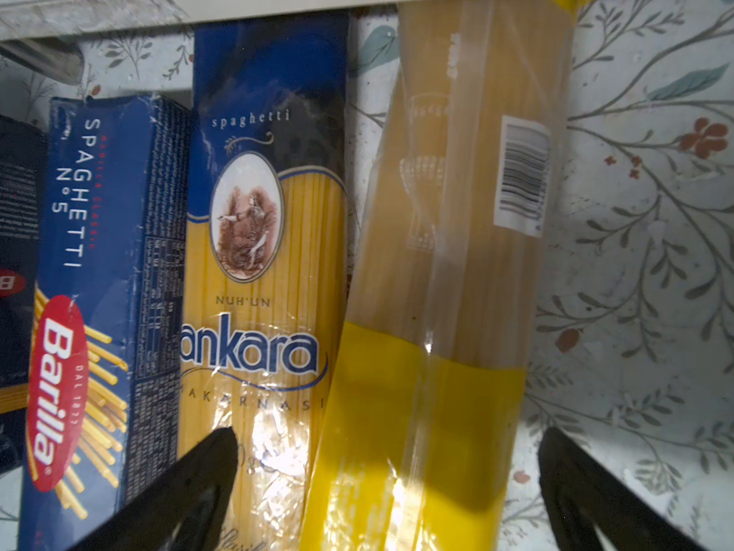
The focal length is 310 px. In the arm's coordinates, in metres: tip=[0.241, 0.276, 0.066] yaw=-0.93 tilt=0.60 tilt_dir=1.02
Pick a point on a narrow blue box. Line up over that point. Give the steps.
Narrow blue box: at (91, 286)
Where the gripper would land: (396, 420)
Error right in the image: about -0.145 m
Error up in the image: about 0.047 m
Image right, in the arm's axes = (cos(yaw), sin(yaw)) = (cos(-0.93), sin(-0.93)) = (0.598, -0.802)
Image up, in the arm's axes = (-sin(yaw), cos(yaw)) = (0.802, 0.598)
Move = error right * image right + error up * image up = -0.145 * (0.598, -0.802) + 0.047 * (0.802, 0.598) = (-0.049, 0.144) m
Target = tip + move = (0.241, 0.276) + (-0.049, 0.144) = (0.192, 0.420) m
Length of the move = sqrt((-0.049)^2 + 0.144^2) = 0.152 m
Lined up already (within 0.02 m)? 0.152 >= 0.02, so no
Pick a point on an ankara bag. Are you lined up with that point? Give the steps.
Ankara bag: at (268, 286)
Where the gripper would land: (396, 420)
Error right in the image: about -0.061 m
Error up in the image: about 0.047 m
Image right, in the arm's axes = (cos(yaw), sin(yaw)) = (cos(-0.93), sin(-0.93)) = (0.598, -0.802)
Image up, in the arm's axes = (-sin(yaw), cos(yaw)) = (0.802, 0.598)
Move = error right * image right + error up * image up = -0.061 * (0.598, -0.802) + 0.047 * (0.802, 0.598) = (0.001, 0.077) m
Target = tip + move = (0.241, 0.276) + (0.001, 0.077) = (0.242, 0.353) m
Length of the move = sqrt(0.001^2 + 0.077^2) = 0.077 m
Lined up (within 0.02 m)? 0.077 >= 0.02, so no
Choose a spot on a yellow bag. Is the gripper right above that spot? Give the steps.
Yellow bag: at (420, 334)
Where the gripper would land: (396, 420)
Error right in the image: about 0.009 m
Error up in the image: about 0.029 m
Image right, in the arm's axes = (cos(yaw), sin(yaw)) = (cos(-0.93), sin(-0.93)) = (0.598, -0.802)
Image up, in the arm's axes = (-sin(yaw), cos(yaw)) = (0.802, 0.598)
Move = error right * image right + error up * image up = 0.009 * (0.598, -0.802) + 0.029 * (0.802, 0.598) = (0.029, 0.010) m
Target = tip + move = (0.241, 0.276) + (0.029, 0.010) = (0.270, 0.286) m
Length of the move = sqrt(0.029^2 + 0.010^2) = 0.031 m
Lined up (within 0.02 m)? 0.031 >= 0.02, so no
